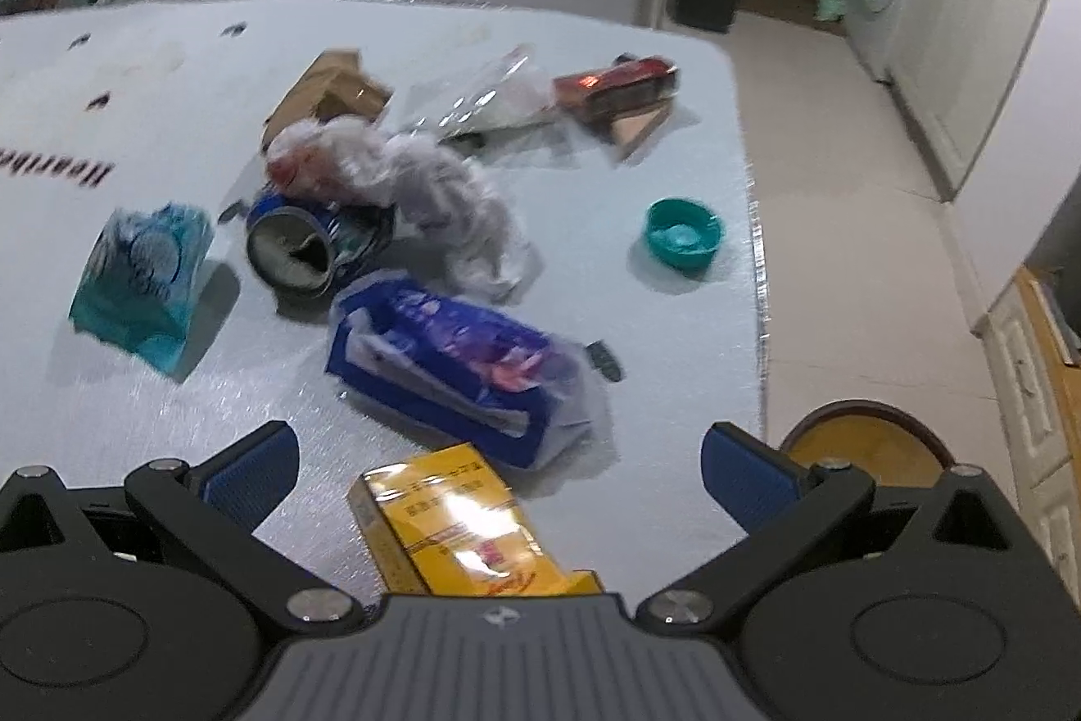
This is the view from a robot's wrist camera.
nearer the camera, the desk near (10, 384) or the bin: the desk
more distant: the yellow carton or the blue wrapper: the blue wrapper
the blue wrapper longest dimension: 6 inches
